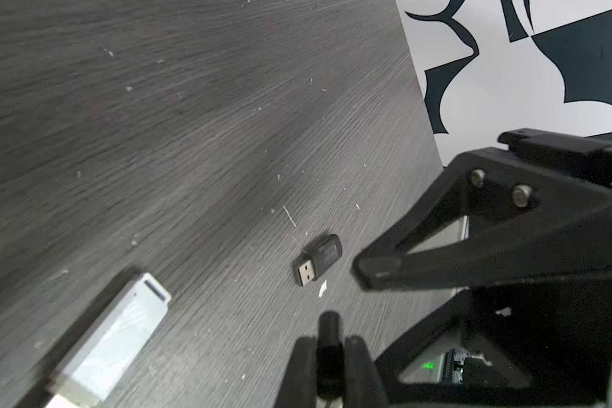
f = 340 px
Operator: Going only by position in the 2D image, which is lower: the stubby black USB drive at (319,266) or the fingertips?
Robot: the fingertips
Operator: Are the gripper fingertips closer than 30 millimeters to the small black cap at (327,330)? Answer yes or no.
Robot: yes
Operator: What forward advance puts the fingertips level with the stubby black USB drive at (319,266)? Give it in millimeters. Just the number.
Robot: 113
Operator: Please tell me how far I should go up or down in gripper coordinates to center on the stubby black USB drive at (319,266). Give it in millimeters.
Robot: down 71
